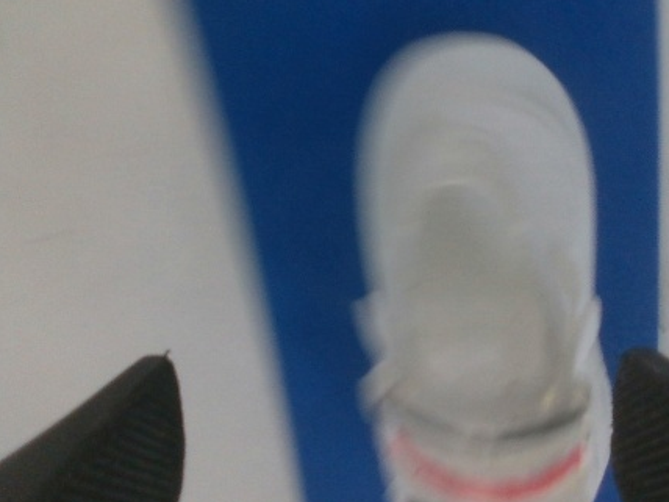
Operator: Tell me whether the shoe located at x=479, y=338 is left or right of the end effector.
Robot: right
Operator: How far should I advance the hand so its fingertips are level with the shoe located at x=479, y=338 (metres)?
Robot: about 0.072 metres
